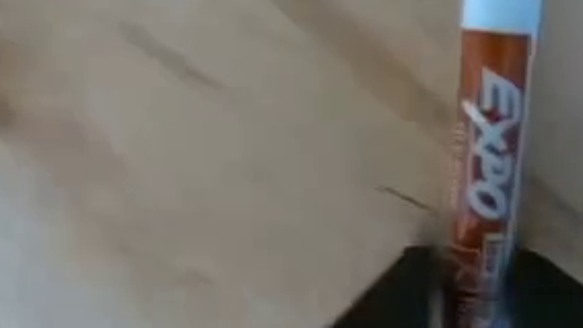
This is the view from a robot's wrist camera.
Q: Where along the depth axis is the spot at 544,38, counting from the camera? I need it in metres. Round it.
A: 0.08 metres
Q: Between the spot at 516,164 and the spot at 320,234, what's the distance? I need it in metres. Round it.
A: 0.03 metres
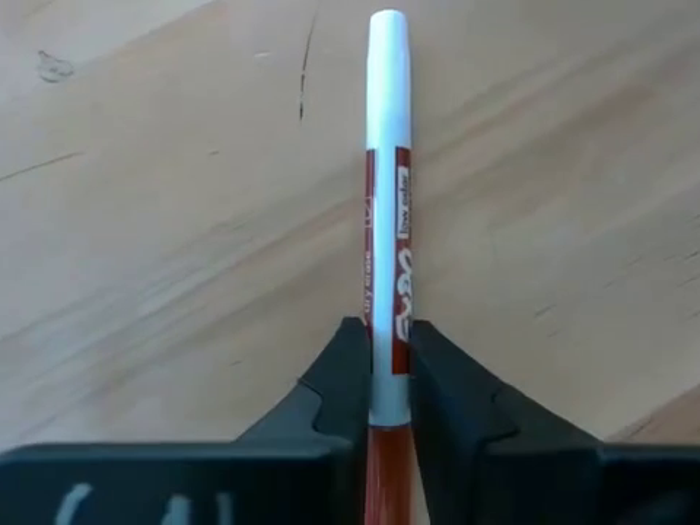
Q: Where along the depth axis is the red cap at pixel 388,474, counting from the camera? I need it in metres. Round it.
A: 0.09 metres
Q: Between the spot at 474,152 and the marker at pixel 385,219, what's the distance? I need it in metres. Round it.
A: 0.02 metres
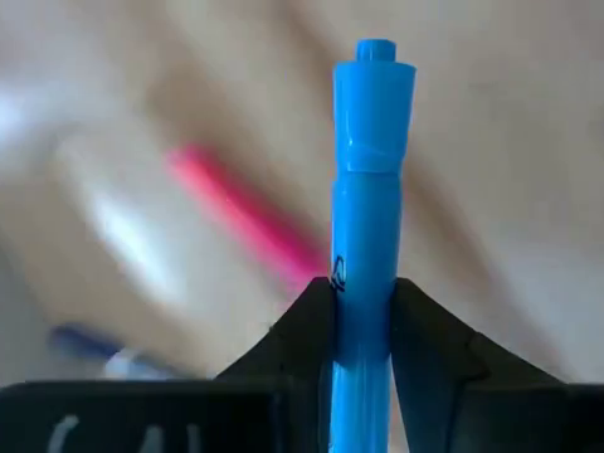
Q: Where along the depth axis is the spot at 30,234, counting from the camera? I need it in metres. Round it.
A: 0.25 metres
Q: Between the pink marker at pixel 246,218 and the spot at 434,274, what's the distance? I need it in metres. Round it.
A: 0.08 metres
